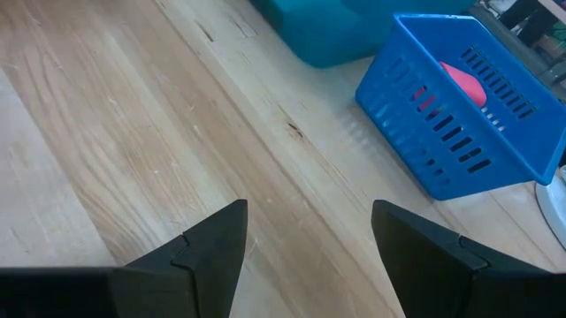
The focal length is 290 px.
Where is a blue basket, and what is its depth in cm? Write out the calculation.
Position in the image: (495, 150)
Edge pixels: (386, 42), (529, 181)
Apparent size = √((529 − 386)² + (181 − 42)²) = 199 px
Actual size ≈ 10.0 cm
Depth = focal length × actual size ÷ apparent size = 290 × 10.0 ÷ 199 = 14.6 cm
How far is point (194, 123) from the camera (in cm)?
13.2
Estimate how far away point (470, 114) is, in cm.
14.1
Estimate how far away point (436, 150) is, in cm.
16.6
